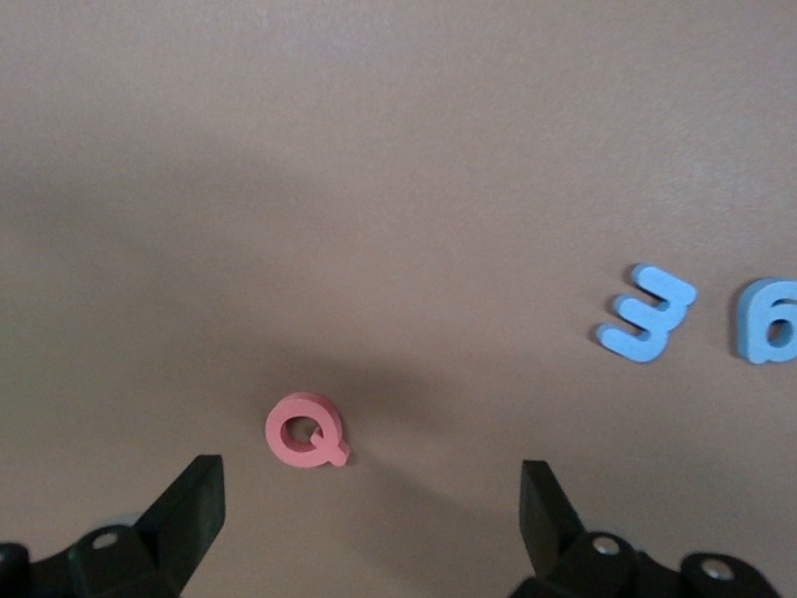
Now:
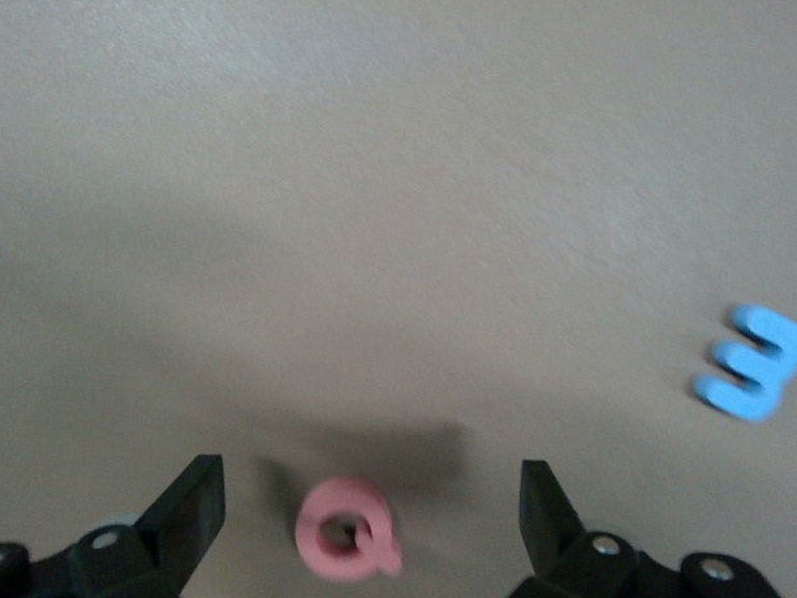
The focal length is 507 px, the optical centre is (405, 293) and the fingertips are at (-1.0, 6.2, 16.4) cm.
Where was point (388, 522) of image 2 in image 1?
[335, 427]
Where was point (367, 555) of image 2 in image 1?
[319, 450]
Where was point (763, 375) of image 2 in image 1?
[651, 323]
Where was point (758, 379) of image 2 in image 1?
[647, 327]
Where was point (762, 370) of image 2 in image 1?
[650, 319]
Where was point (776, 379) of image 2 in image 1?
[662, 327]
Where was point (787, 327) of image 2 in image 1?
[673, 283]
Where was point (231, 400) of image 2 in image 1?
[218, 326]
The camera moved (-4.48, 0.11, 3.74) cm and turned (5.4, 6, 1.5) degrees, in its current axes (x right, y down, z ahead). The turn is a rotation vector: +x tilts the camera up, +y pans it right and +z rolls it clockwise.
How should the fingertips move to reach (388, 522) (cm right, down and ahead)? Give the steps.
Same point in image 1: (335, 427)
Lens distortion: small
Without the rotation = (335, 427) rotated by (-5.4, -6, -1.5) degrees = (281, 486)
Parallax in x = 281 - 388 = -107 px
Pixels from centre = 281 - 405 = -124 px
Depth = (focal length · move right - pixels from centre · move ahead) / parallax = (507 · (-4.48) - (-124) · 3.74) / (-107) = (-2271.36 - (-463.76)) / (-107) = -1807.6 / (-107) = 16.9 cm
Right of the camera = (x - centre x) · depth / focal length = (388 - 405) · 16.9 / 507 = -0.6 cm
Down from the camera = (y - centre y) · depth / focal length = (522 - 293) · 16.9 / 507 = 7.6 cm
From the fingertips = (right, down, depth) - fingertips = (-0.6, 7.6, 16.9) - (-1.0, 6.2, 16.4) = (0.4, 1.4, 0.5) cm
Between the fingers? maybe
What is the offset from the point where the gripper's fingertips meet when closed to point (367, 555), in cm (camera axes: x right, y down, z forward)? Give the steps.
Same point in image 1: (319, 450)
Lens distortion: small
Without the rotation = (319, 450) rotated by (-5.4, -6, -1.5) degrees = (264, 512)
Parallax in x = 264 - 367 = -103 px
Pixels from centre = 264 - 405 = -141 px
Depth = (focal length · move right - pixels from centre · move ahead) / parallax = (507 · (-4.48) - (-141) · 3.74) / (-103) = (-2271.36 - (-527.34)) / (-103) = -1744.02 / (-103) = 16.9 cm
Right of the camera = (x - centre x) · depth / focal length = (367 - 405) · 16.9 / 507 = -1.3 cm
Down from the camera = (y - centre y) · depth / focal length = (555 - 293) · 16.9 / 507 = 8.7 cm
From the fingertips = (right, down, depth) - fingertips = (-1.3, 8.7, 16.9) - (-1.0, 6.2, 16.4) = (-0.3, 2.5, 0.5) cm
Between the fingers? no
